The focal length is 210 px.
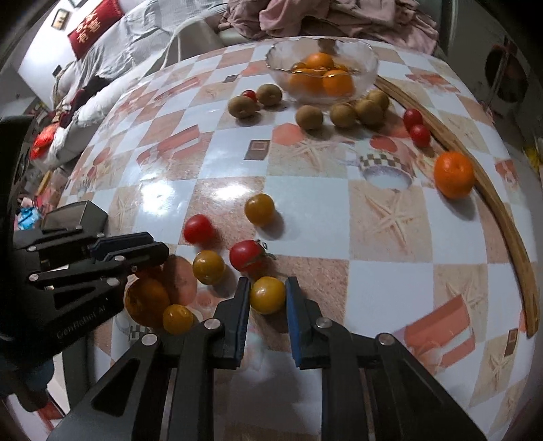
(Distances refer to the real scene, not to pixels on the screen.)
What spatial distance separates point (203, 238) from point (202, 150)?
102mm

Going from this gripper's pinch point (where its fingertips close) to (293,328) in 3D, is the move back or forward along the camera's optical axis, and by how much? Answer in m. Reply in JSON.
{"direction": "back", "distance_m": 0.048}

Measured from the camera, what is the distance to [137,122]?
0.893 ft

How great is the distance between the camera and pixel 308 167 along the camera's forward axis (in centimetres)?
16.1

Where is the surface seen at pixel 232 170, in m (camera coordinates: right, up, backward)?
(-0.030, 0.053, -0.176)

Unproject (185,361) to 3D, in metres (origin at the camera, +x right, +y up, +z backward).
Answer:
(-0.026, -0.042, -0.054)

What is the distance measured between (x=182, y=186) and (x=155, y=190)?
35 millimetres

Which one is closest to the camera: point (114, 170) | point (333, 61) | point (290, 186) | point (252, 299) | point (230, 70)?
point (252, 299)

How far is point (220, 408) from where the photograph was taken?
107mm

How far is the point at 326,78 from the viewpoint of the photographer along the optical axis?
0.463 feet

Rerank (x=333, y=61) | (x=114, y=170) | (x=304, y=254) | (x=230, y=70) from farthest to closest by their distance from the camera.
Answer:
(x=230, y=70)
(x=114, y=170)
(x=333, y=61)
(x=304, y=254)

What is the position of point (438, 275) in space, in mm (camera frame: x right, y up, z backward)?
(121, -31, -108)

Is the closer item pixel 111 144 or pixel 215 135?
pixel 215 135

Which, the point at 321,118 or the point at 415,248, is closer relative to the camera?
the point at 415,248

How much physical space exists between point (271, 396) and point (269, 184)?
156 mm

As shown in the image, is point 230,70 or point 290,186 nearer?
point 290,186

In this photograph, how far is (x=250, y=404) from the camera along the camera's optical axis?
0.105m

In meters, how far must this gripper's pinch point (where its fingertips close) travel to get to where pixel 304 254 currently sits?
0.033

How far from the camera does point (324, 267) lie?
0.131 meters

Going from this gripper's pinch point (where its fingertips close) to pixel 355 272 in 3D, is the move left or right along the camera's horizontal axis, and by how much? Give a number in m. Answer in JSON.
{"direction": "right", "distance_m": 0.057}

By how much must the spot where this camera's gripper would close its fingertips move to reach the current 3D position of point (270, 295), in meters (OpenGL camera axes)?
(0.001, 0.001, 0.018)

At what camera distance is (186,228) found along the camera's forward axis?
0.475ft

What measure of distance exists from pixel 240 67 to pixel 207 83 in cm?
6.0

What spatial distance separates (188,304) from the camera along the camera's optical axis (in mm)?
141

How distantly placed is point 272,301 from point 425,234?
0.390ft

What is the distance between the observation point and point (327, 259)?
132 millimetres

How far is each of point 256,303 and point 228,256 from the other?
0.153 feet
